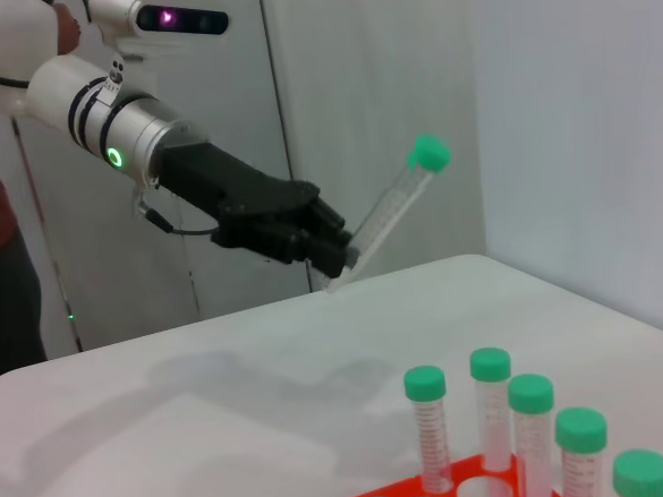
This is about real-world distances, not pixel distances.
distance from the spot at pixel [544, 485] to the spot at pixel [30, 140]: 2.1m
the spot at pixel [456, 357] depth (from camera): 0.7m
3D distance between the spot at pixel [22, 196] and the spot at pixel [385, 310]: 1.7m
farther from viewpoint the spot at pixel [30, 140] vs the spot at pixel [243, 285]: the spot at pixel [243, 285]
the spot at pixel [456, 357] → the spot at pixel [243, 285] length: 1.9m
